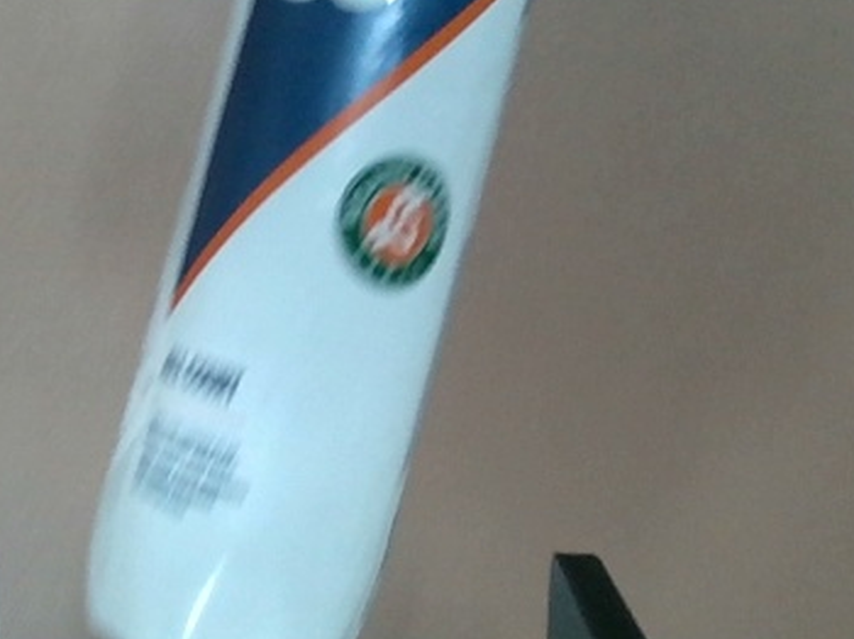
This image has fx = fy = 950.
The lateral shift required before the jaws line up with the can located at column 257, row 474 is 0.6 cm left.
